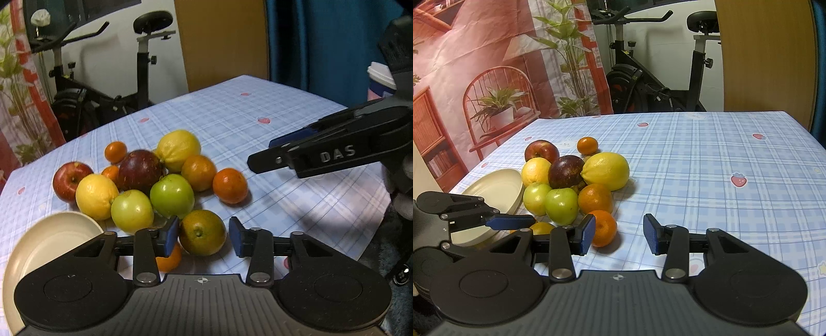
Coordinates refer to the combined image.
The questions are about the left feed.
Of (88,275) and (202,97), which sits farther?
(202,97)

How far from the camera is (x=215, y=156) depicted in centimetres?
29.1

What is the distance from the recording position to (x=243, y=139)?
31.6 cm

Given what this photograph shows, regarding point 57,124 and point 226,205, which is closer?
point 226,205

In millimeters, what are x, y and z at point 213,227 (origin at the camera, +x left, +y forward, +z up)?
(-7, 139, -39)

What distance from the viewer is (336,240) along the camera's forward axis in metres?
0.160

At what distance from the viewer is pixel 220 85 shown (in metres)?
0.568

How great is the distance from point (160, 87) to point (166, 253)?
1.357 metres

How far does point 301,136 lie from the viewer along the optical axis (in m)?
0.176

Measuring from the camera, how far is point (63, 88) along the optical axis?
89.9cm

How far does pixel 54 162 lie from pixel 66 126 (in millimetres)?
930

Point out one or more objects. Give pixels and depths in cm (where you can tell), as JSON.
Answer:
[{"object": "cream plate", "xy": [51, 238], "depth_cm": 19.0}, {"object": "blue checked tablecloth", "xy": [258, 124], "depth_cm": 34.9}, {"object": "red apple", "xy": [71, 177], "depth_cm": 22.0}, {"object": "white-lidded tub", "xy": [379, 80]}, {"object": "dark red fruit", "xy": [141, 169], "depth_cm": 21.1}, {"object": "greenish orange", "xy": [203, 232], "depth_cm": 13.6}]

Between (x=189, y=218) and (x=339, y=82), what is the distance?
571mm

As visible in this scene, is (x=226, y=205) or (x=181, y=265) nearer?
(x=181, y=265)

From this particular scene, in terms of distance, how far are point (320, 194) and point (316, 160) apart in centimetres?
14.0

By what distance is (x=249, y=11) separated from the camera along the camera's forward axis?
0.489 m

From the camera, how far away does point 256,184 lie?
0.238 m

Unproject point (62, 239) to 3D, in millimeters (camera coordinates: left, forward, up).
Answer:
(183, 190, -86)
